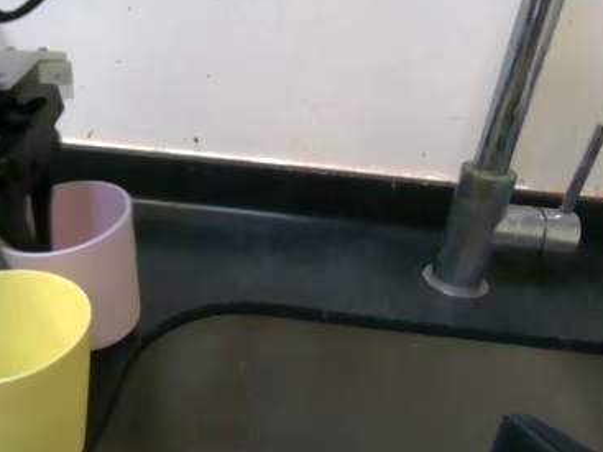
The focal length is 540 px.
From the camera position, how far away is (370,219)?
517 mm

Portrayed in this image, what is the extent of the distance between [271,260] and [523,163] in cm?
25.2

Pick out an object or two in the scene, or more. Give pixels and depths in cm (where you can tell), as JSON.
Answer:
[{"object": "yellow cup", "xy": [2, 372]}, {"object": "pink cup", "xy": [94, 253], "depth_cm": 27.7}, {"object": "faucet", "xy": [506, 119], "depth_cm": 38.3}]

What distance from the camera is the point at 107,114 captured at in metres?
0.49

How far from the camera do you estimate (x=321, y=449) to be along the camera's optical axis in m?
0.41

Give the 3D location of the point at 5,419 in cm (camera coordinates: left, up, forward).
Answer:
(11.6, -7.6, 19.6)

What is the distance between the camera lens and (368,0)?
0.46 meters

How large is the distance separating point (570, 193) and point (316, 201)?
0.666ft

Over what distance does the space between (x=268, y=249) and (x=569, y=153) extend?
11.19 inches

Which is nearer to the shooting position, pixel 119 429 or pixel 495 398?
pixel 119 429

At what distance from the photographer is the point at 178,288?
0.39 meters

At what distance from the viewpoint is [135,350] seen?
0.32m

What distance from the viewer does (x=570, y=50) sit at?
47.6 centimetres

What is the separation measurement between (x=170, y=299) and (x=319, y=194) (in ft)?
0.63

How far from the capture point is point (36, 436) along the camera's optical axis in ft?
0.69

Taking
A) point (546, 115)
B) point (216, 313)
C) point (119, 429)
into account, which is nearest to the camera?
point (119, 429)

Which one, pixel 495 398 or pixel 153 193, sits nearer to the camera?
pixel 495 398

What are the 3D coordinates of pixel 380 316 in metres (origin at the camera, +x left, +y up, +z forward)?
(-0.054, -0.064, 0.388)
